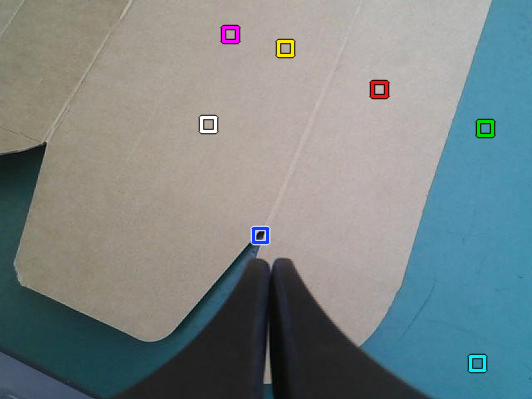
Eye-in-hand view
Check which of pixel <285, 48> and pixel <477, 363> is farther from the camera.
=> pixel <285, 48>
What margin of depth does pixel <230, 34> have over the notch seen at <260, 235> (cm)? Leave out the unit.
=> 4.4
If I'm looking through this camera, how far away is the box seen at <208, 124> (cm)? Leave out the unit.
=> 31.8
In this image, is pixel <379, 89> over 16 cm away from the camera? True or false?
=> true
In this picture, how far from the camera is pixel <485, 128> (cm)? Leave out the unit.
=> 31.2
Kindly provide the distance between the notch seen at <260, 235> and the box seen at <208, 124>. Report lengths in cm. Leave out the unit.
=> 9.4
